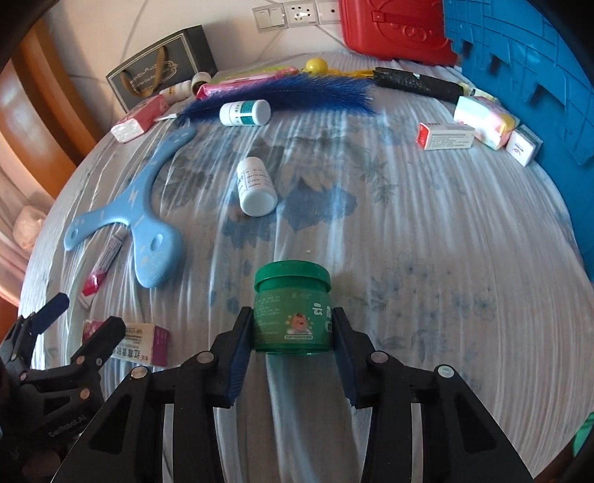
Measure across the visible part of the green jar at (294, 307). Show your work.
True size ≈ 3.8 cm
Opposite edges: (253, 307), (331, 307)
Apparent size = 331 − 253 = 78 px
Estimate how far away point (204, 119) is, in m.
0.30
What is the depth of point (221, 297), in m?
0.15
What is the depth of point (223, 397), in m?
0.06
